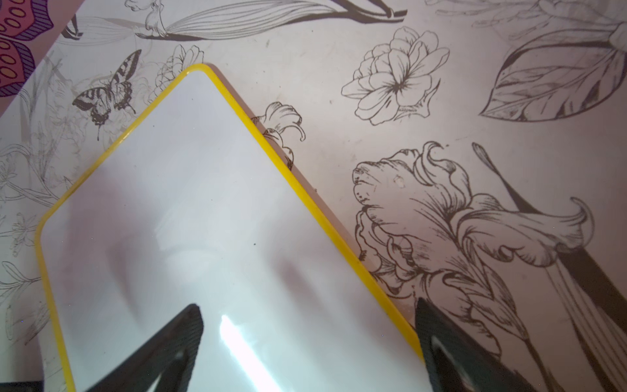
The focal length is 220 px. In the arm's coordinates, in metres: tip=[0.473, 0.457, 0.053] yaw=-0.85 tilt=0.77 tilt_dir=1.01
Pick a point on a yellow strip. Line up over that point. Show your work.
Yellow strip: pixel (362, 272)
Spot straight below the gripper: (324, 303)
Offset right in the picture ≈ 0.022 m
Offset up in the picture ≈ 0.016 m
Picture right, in the arm's axes = (cos(yaw), sin(yaw)) = (cos(-0.85), sin(-0.85)) = (0.660, -0.751)
Picture up, in the arm's axes = (-sin(yaw), cos(yaw)) = (0.751, 0.660)
Move = offset right * picture right + offset up * picture up = 0.022 * (0.660, -0.751) + 0.016 * (0.751, 0.660) = (0.027, -0.006) m
Target = tip + move = (0.473, 0.457) + (0.027, -0.006) = (0.500, 0.451) m
Length of the move = sqrt(0.027^2 + (-0.006)^2) = 0.028 m
Lined up to begin with (within 0.02 m)? 0.028 >= 0.02, so no
